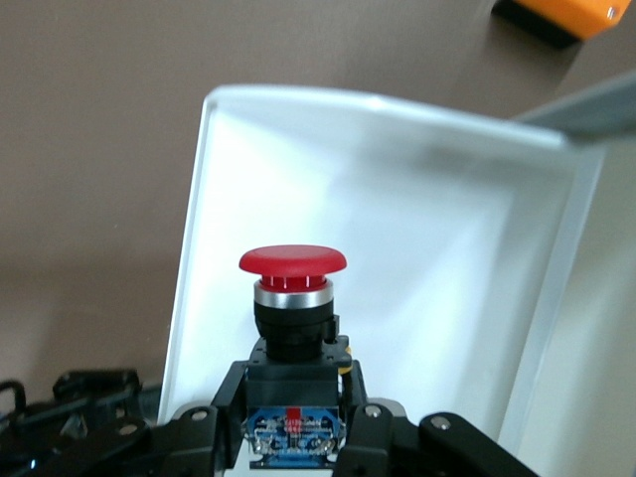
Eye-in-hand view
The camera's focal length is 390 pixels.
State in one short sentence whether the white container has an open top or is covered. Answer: The white container has an open top.
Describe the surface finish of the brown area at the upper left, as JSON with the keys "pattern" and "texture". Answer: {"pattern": "plain", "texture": "smooth"}
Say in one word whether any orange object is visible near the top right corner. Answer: Yes
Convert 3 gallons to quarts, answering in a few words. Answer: 12 quarts
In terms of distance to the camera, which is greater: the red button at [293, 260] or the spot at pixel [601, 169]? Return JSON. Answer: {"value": "spot at pixel [601, 169]"}
